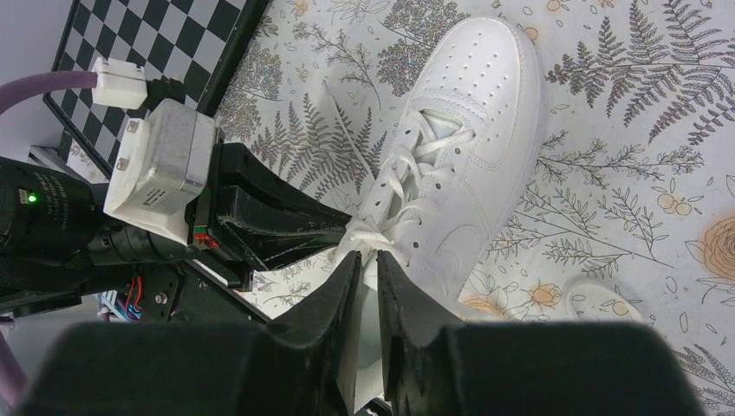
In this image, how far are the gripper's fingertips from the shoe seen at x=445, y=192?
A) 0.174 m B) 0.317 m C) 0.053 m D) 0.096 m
D
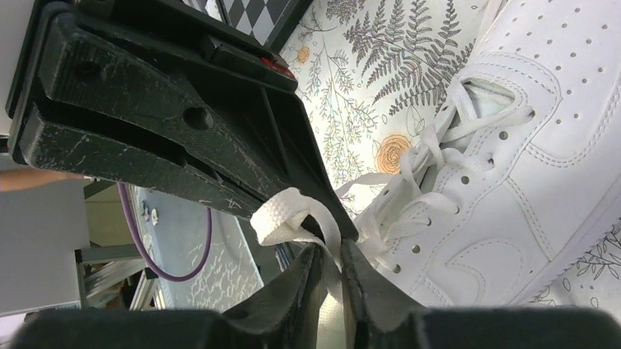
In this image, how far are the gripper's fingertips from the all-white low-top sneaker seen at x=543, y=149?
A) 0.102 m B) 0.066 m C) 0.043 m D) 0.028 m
A
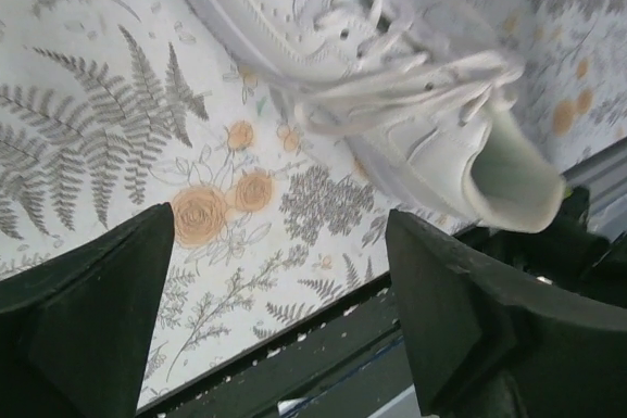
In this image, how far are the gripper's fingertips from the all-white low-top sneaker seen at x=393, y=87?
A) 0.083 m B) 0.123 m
B
